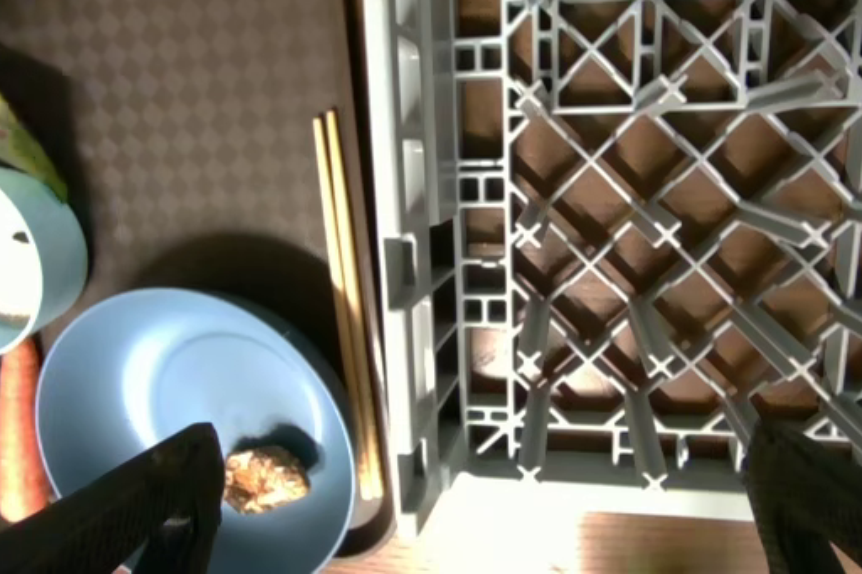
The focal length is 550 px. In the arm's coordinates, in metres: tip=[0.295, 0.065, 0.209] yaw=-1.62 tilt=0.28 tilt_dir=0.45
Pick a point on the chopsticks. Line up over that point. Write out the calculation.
Chopsticks: at (342, 271)
Going straight down, the gripper lands at: (544, 261)
Offset right in the image ≈ -0.118 m
Offset up in the image ≈ -0.008 m
Image right, in the arm's axes = (cos(yaw), sin(yaw)) = (cos(-1.62), sin(-1.62)) = (-0.049, -0.999)
Image up, in the arm's axes = (-sin(yaw), cos(yaw)) = (0.999, -0.049)
Move = offset right × image right + offset up × image up = -0.118 × (-0.049, -0.999) + (-0.008) × (0.999, -0.049) = (-0.002, 0.118) m
Goal = tip + move = (0.295, 0.065) + (-0.002, 0.118) = (0.293, 0.183) m
Distance to move = √((-0.002)² + 0.118²) = 0.118 m
Lined up to begin with (within 0.02 m)? 0.118 ≥ 0.02, so no
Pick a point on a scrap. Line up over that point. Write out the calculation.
Scrap: at (266, 472)
Going straight down, the gripper lands at: (544, 261)
Offset right in the image ≈ -0.166 m
Offset up in the image ≈ -0.132 m
Image right, in the arm's axes = (cos(yaw), sin(yaw)) = (cos(-1.62), sin(-1.62)) = (-0.049, -0.999)
Image up, in the arm's axes = (-sin(yaw), cos(yaw)) = (0.999, -0.049)
Move = offset right × image right + offset up × image up = -0.166 × (-0.049, -0.999) + (-0.132) × (0.999, -0.049) = (-0.124, 0.172) m
Goal = tip + move = (0.295, 0.065) + (-0.124, 0.172) = (0.171, 0.237) m
Distance to move = √((-0.124)² + 0.172²) = 0.212 m
Lined up to begin with (within 0.02 m)? 0.212 ≥ 0.02, so no
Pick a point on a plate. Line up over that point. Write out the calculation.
Plate: at (175, 408)
Going straight down, the gripper lands at: (544, 261)
Offset right in the image ≈ -0.243 m
Offset up in the image ≈ -0.106 m
Image right, in the arm's axes = (cos(yaw), sin(yaw)) = (cos(-1.62), sin(-1.62)) = (-0.049, -0.999)
Image up, in the arm's axes = (-sin(yaw), cos(yaw)) = (0.999, -0.049)
Move = offset right × image right + offset up × image up = -0.243 × (-0.049, -0.999) + (-0.106) × (0.999, -0.049) = (-0.094, 0.248) m
Goal = tip + move = (0.295, 0.065) + (-0.094, 0.248) = (0.201, 0.313) m
Distance to move = √((-0.094)² + 0.248²) = 0.265 m
Lined up to begin with (within 0.02 m)? 0.265 ≥ 0.02, so no
